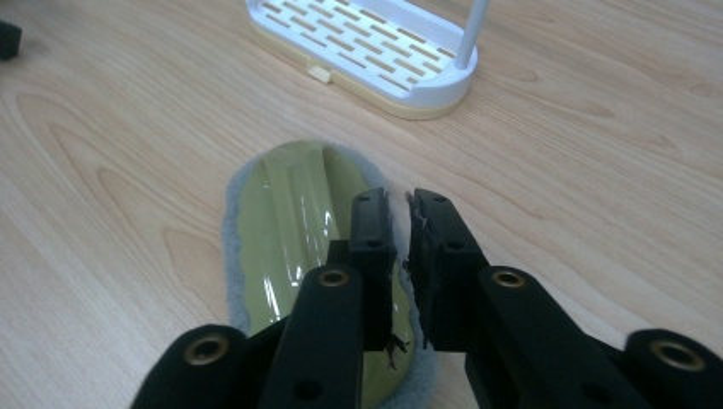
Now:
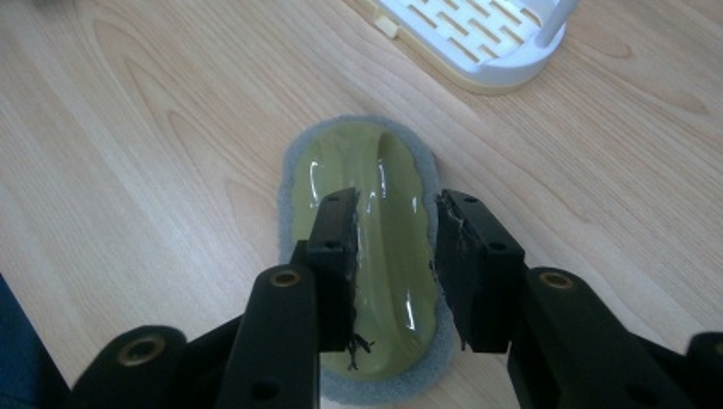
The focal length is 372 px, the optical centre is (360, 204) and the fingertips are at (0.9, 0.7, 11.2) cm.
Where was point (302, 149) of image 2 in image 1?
[245, 177]
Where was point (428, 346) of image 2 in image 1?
[410, 365]
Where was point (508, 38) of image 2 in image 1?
[431, 70]
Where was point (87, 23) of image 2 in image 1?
[10, 97]
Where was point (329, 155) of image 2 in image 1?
[275, 173]
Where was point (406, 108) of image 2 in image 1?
[349, 139]
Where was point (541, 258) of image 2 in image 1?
[505, 257]
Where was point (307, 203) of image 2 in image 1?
[255, 230]
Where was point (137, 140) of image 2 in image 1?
[59, 201]
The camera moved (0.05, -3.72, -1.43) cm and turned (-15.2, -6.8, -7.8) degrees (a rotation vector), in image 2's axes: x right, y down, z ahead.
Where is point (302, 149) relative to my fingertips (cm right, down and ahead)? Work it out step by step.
Match in image 1: (245, 177)
Lens distortion: small
Corrected for the turn = (245, 177) rotated by (15.2, 6.8, 7.8) degrees = (298, 63)
Disparity in y = 63 - 149 = -86 px
Pixels from centre = 63 - 204 = -141 px
Depth = (focal length * move down - pixels from centre * move ahead) / disparity = (372 * (-3.72) - (-141) * (-1.43)) / (-86) = (-1383.84 - 201.63) / (-86) = -1585.47 / (-86) = 18.4 cm
Right of the camera = (x - centre x) * depth / focal length = (302 - 360) * 18.4 / 372 = -2.9 cm
Down from the camera = (y - centre y) * depth / focal length = (149 - 204) * 18.4 / 372 = -2.7 cm
From the fingertips = (right, down, depth) - fingertips = (-2.9, -2.7, 18.4) - (0.9, 0.7, 11.2) = (-3.8, -3.4, 7.2) cm
Between the fingers? no
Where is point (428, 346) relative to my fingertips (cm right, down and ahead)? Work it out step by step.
Match in image 1: (410, 365)
Lens distortion: small
Corrected for the turn = (410, 365) rotated by (15.2, 6.8, 7.8) degrees = (436, 267)
Disparity in y = 267 - 346 = -79 px
Pixels from centre = 267 - 204 = 63 px
Depth = (focal length * move down - pixels from centre * move ahead) / disparity = (372 * (-3.72) - 63 * (-1.43)) / (-79) = (-1383.84 - (-90.09)) / (-79) = -1293.75 / (-79) = 16.4 cm
Right of the camera = (x - centre x) * depth / focal length = (428 - 360) * 16.4 / 372 = 3.0 cm
Down from the camera = (y - centre y) * depth / focal length = (346 - 204) * 16.4 / 372 = 6.3 cm
From the fingertips = (right, down, depth) - fingertips = (3.0, 6.3, 16.4) - (0.9, 0.7, 11.2) = (2.1, 5.6, 5.2) cm
Between the fingers? no
